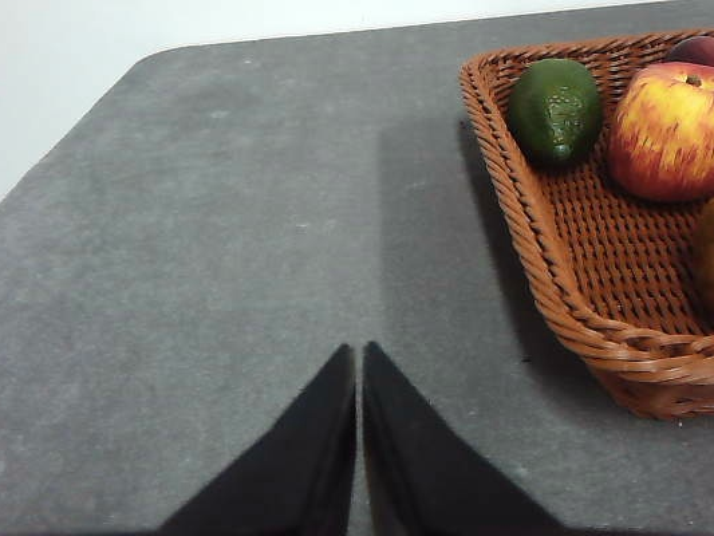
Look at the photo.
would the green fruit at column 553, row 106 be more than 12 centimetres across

no

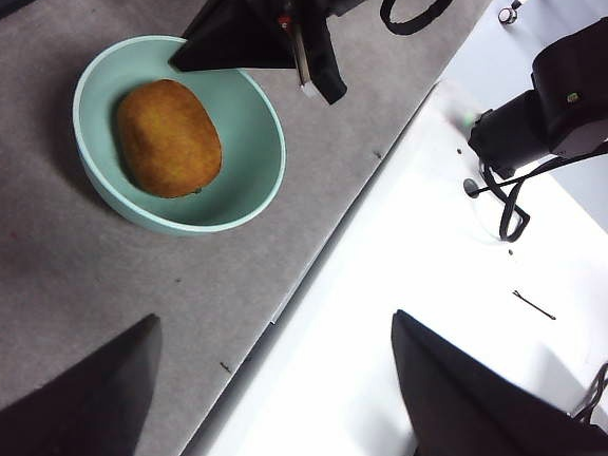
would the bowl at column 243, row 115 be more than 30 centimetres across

no

